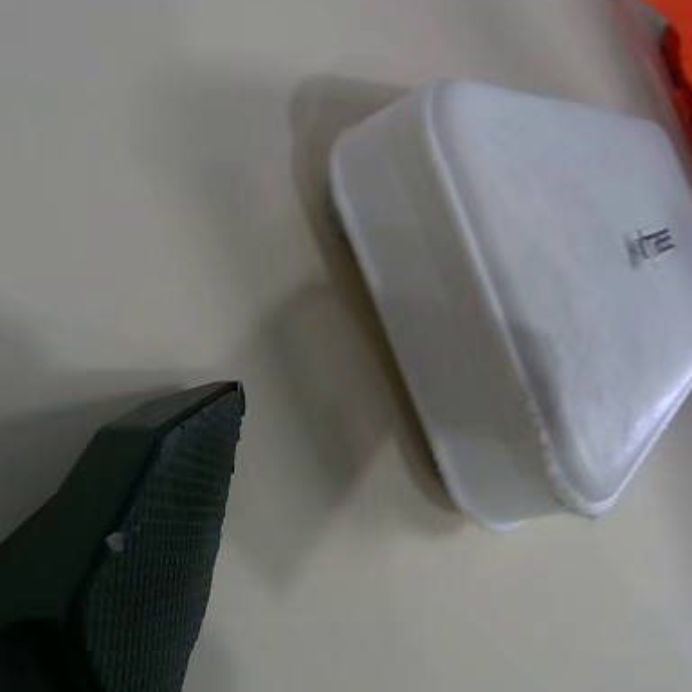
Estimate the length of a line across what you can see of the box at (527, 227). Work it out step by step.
Actual size ≈ 7.5 cm
Opposite edges: (469, 81), (628, 481)
Size in pixels = √((628 - 469)² + (481 - 81)²) = 430 px
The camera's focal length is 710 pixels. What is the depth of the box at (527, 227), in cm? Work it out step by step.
Depth = focal length × actual size / size in pixels = 710 × 7.5 / 430 = 12.4 cm
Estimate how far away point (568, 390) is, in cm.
11.7
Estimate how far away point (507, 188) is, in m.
0.121
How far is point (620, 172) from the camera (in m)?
0.177
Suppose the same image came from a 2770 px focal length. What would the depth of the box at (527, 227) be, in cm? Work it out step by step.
Depth = focal length × actual size / size in pixels = 2770 × 7.5 / 430 = 48.3 cm
